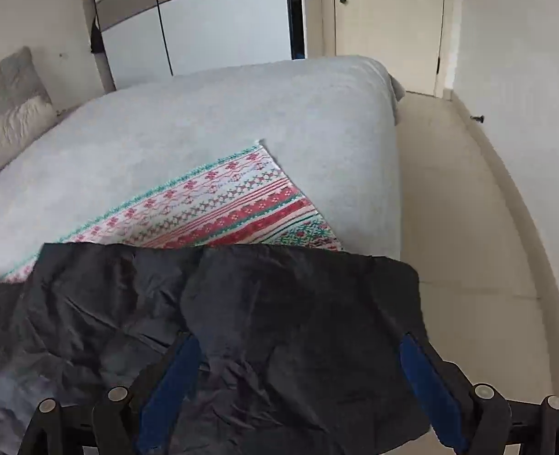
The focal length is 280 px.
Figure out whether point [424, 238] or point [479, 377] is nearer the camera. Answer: point [479, 377]
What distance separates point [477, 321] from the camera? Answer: 57.1 cm
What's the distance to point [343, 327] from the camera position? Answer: 16.2 cm
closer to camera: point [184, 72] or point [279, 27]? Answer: point [279, 27]
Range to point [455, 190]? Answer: 95.0 cm
